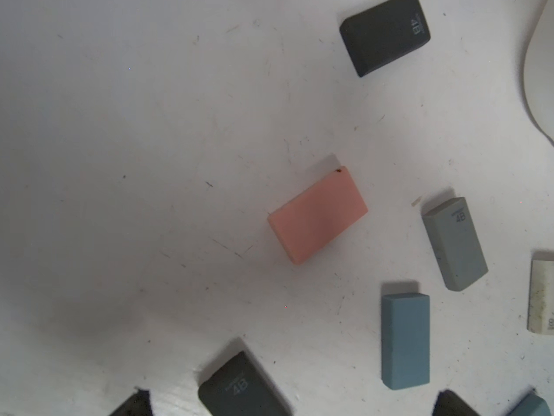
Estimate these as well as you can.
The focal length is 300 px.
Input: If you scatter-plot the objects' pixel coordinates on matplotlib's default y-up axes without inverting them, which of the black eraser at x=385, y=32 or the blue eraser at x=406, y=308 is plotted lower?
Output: The black eraser
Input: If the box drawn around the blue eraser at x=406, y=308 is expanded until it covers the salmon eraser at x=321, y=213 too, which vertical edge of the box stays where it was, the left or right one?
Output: Right
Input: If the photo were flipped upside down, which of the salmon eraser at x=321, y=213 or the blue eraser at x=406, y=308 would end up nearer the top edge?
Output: The blue eraser
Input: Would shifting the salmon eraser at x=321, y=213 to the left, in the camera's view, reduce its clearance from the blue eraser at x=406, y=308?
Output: No
